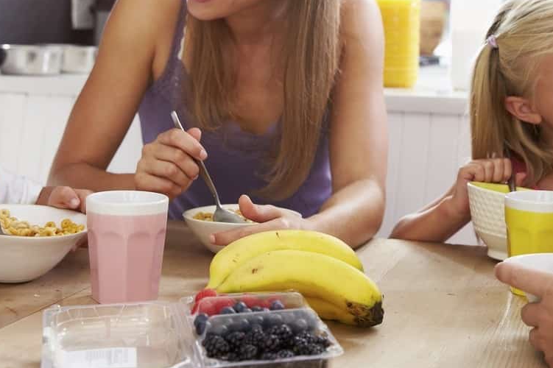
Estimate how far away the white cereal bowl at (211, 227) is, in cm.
129.3
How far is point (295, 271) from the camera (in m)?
1.003
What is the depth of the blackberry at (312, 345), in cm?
82.6
